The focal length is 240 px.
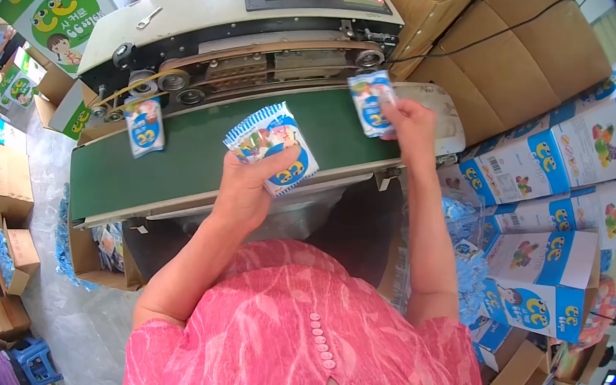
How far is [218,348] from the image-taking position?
17.2cm

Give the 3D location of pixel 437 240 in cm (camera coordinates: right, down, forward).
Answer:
(18.5, 6.9, 29.8)

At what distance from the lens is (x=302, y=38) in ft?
0.95

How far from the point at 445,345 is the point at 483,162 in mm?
788

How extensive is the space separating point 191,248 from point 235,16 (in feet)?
1.01

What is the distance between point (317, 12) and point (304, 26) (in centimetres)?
3.1

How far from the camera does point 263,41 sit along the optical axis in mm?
280

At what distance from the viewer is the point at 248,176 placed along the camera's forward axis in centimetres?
24.3

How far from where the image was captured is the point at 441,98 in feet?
1.36

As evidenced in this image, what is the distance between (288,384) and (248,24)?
411mm

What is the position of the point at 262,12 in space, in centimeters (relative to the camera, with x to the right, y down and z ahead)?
(-6.1, -24.7, 25.2)

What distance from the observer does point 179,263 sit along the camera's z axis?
0.836 ft

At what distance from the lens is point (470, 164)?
802mm

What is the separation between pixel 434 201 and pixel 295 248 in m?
0.23

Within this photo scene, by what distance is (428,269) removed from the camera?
299 mm

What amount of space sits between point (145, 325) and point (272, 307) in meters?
0.16

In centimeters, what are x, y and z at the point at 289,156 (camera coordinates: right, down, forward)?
(-2.0, -3.9, 25.7)

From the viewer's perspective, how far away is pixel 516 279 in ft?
1.67
